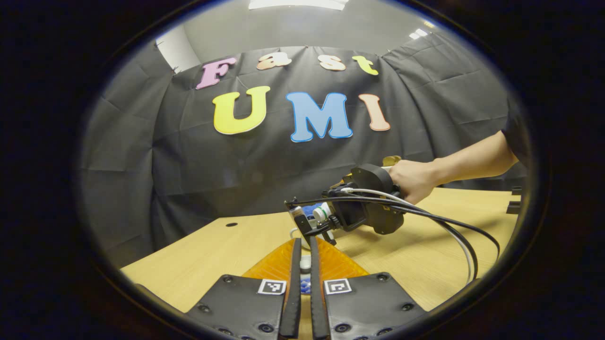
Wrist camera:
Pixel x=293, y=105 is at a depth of 77 centimeters.
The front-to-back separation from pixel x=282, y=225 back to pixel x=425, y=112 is 15 centimeters.
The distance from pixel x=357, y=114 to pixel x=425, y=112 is 52 centimeters.
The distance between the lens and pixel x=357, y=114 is 84 centimeters.
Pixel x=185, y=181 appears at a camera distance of 66 centimeters.
